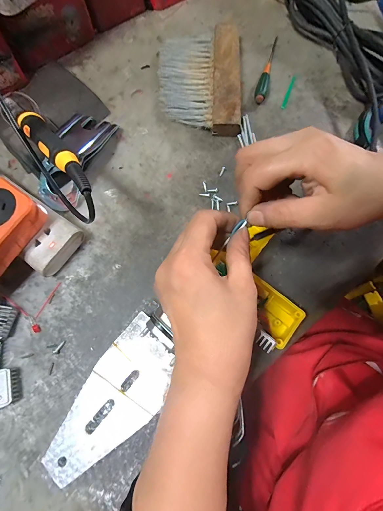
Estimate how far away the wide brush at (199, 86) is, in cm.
37.2
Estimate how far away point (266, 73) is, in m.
0.378
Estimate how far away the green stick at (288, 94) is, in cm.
37.9
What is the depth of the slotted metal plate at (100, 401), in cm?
22.9
